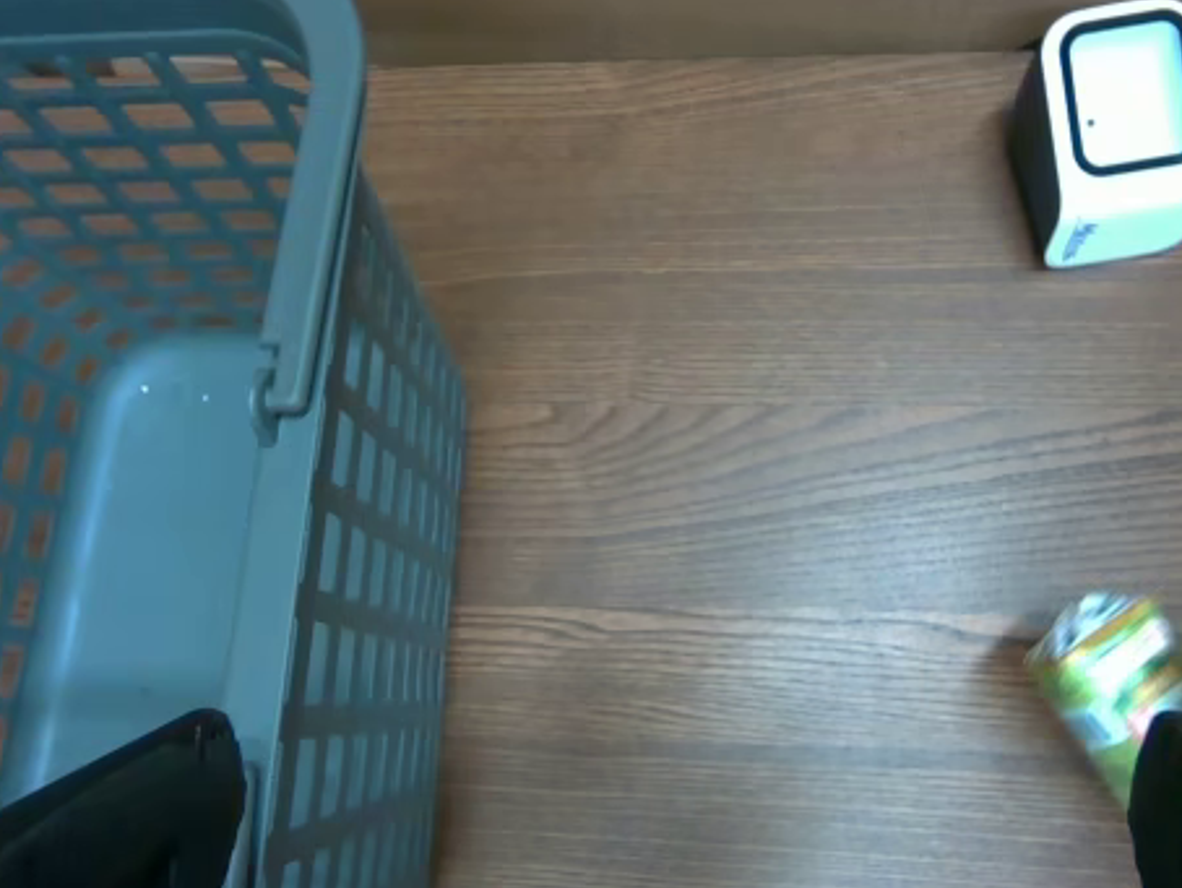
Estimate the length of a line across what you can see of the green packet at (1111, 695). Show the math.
Real span ≈ 6.3 cm
Opposite edges: (1069, 726), (1181, 645)
Span in the image = √((1181 - 1069)² + (726 - 645)²) = 138 px
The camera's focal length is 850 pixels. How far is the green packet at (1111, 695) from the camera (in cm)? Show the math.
Distance = focal length × real span / span in the image = 850 × 6.3 / 138 = 38.8 cm
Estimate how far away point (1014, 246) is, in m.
0.53
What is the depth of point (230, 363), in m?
0.53
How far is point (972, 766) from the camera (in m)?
0.45
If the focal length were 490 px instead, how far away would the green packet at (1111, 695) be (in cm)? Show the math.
Distance = focal length × real span / span in the image = 490 × 6.3 / 138 = 22.4 cm
